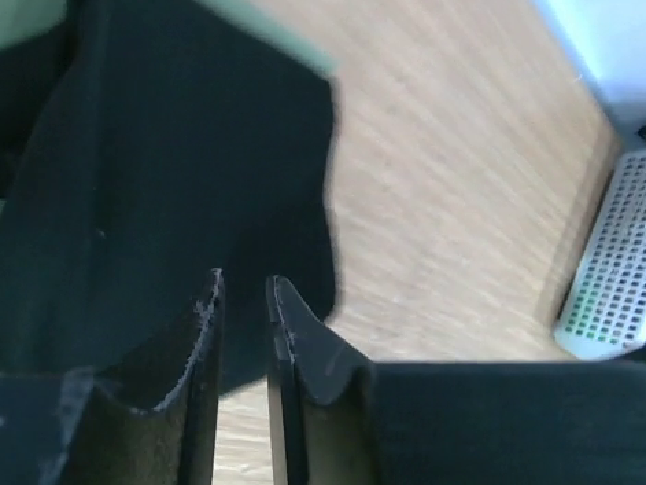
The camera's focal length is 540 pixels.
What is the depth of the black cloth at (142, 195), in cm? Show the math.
Actual span ≈ 18.8 cm
Edges: (76, 365), (214, 12)
Span in pixels = sqrt((214 - 76)^2 + (365 - 12)^2) = 379 px
Distance from the camera = focal length * actual span / span in pixels = 540 * 18.8 / 379 = 26.8 cm
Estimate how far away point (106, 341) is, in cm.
25.3
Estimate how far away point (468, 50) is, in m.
0.47
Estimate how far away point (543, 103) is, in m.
0.57
